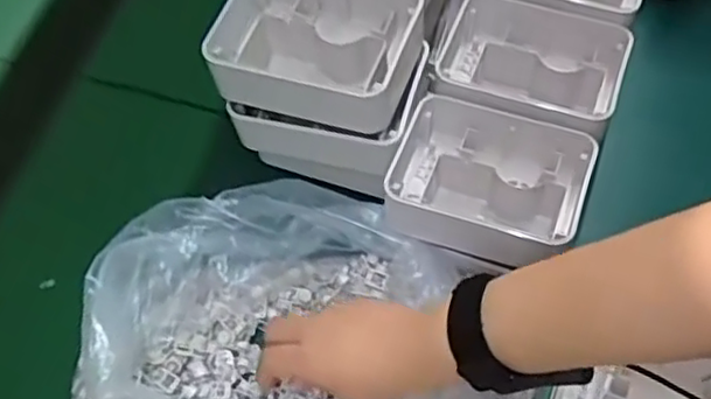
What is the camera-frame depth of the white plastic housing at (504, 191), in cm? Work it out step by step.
Edge pixels: (393, 158), (582, 210)
Real size parallel to the image plane ≈ 13.5 cm
Size in the image = √((582 - 393)² + (210 - 158)²) = 196 px
Focal length ≈ 760 px
Distance = focal length · real size / size in the image = 760 · 13.5 / 196 = 52.3 cm
